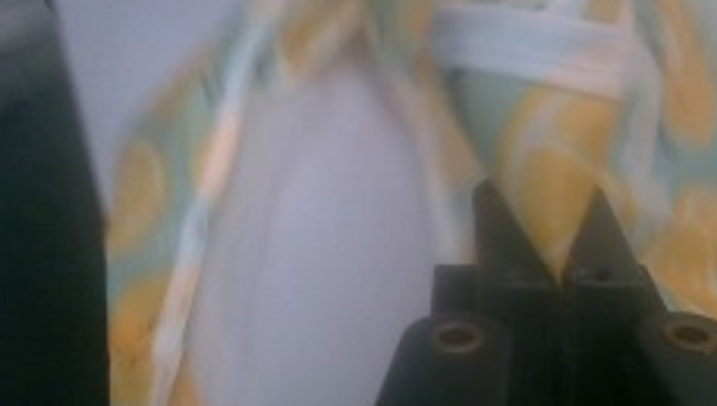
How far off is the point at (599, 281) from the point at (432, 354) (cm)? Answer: 2.4cm
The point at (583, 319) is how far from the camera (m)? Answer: 0.078m
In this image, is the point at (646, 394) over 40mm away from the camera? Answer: yes
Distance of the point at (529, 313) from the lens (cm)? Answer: 8.1cm
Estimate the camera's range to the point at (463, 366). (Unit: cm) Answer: 6.8cm
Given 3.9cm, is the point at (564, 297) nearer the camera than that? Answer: no
